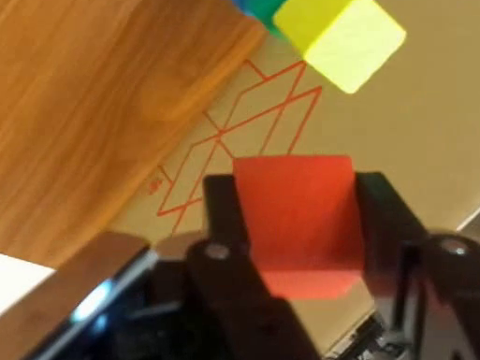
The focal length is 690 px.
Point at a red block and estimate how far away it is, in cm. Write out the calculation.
Pixel: (300, 218)
Opposite edges: (291, 156), (309, 299)
Apparent span = √((309 - 291)² + (299 - 156)²) = 144 px
Actual span ≈ 3.5 cm
Distance from the camera = focal length · actual span / apparent span = 690 · 3.5 / 144 = 16.8 cm
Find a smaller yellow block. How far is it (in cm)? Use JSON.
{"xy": [337, 31], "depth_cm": 23.9}
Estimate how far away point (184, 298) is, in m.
0.124
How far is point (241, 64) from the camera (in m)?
0.457
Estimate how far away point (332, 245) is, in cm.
15.7
